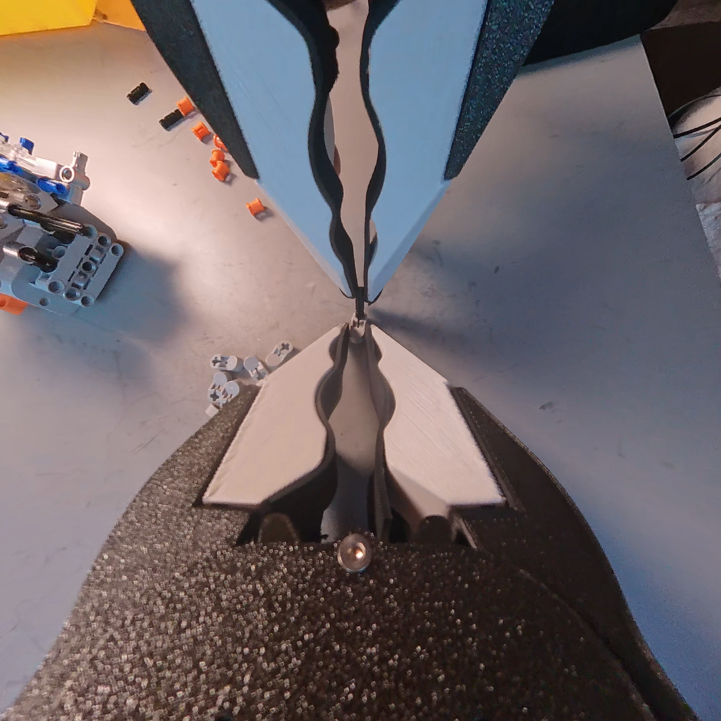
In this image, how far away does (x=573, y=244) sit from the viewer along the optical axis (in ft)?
0.52

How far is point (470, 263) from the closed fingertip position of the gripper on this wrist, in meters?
0.07

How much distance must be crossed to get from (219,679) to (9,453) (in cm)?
19.9

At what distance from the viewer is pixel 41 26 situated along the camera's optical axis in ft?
0.73

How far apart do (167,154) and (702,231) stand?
307 mm

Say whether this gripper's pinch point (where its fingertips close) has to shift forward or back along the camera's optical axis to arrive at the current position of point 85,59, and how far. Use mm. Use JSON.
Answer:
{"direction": "forward", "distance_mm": 67}

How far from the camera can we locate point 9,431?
0.16 m

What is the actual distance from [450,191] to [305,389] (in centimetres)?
14.6

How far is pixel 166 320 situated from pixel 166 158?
112 mm

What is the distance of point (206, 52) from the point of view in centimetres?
7.3

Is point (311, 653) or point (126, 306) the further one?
point (126, 306)

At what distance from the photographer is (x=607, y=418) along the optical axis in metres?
0.14

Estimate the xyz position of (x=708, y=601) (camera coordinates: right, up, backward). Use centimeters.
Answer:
(13.6, -9.4, -11.8)

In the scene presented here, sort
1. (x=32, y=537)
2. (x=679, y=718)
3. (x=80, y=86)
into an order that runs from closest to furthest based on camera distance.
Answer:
(x=679, y=718) → (x=32, y=537) → (x=80, y=86)

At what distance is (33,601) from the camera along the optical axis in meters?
0.14

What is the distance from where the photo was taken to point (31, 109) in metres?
0.21

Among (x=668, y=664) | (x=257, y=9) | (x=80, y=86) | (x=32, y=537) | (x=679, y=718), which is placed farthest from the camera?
(x=80, y=86)

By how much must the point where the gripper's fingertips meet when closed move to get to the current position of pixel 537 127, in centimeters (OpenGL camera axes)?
(10.3, 12.1, -2.3)

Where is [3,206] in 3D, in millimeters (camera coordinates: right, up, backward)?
(-152, 66, -129)

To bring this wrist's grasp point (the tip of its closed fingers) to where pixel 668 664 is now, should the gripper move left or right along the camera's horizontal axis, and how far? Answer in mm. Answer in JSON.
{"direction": "right", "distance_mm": 117}

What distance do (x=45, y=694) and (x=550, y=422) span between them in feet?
0.54

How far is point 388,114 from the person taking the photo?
8.0cm

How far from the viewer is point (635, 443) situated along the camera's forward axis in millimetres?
134

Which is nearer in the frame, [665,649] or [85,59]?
[665,649]

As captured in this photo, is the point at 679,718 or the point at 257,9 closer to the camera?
the point at 679,718

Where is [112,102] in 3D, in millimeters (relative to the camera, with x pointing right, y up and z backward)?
(-170, 177, -208)

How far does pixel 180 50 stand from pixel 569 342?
0.575 feet
